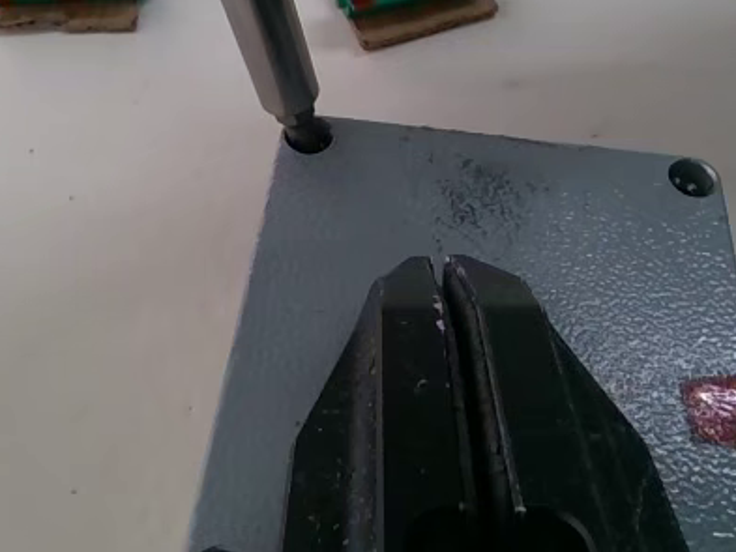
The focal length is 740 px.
[request] how far away is the spot at column 487, row 481 from the camera in this shot
(in centimeters)
[reply] 6.5 centimeters
[request] Where along the depth axis is the spot at column 429, row 259, counting from the camera (centimeters)?
[reply] 10.5 centimeters
[request] I want to know how far the spot at column 347, row 341 is from the spot at column 152, row 6. (in centimeters)
[reply] 16.2 centimeters
